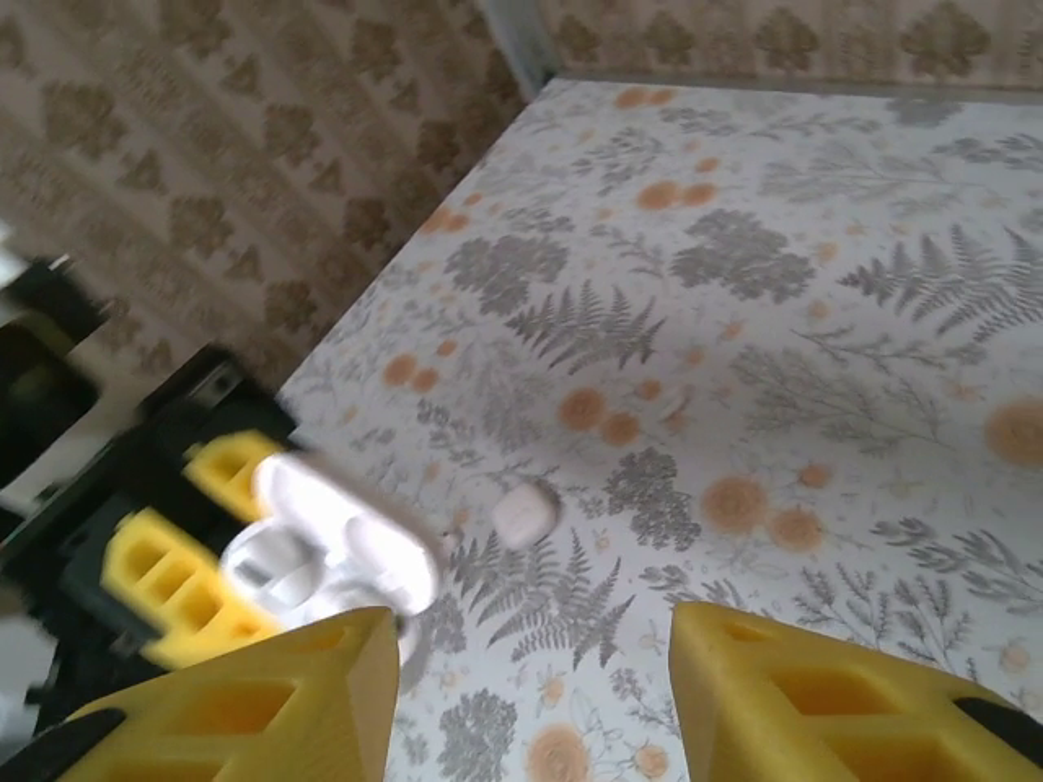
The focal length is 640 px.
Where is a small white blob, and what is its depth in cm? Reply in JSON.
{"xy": [522, 515], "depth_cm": 46.5}
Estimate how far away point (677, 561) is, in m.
0.417
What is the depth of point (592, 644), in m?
0.413
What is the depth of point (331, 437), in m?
0.637
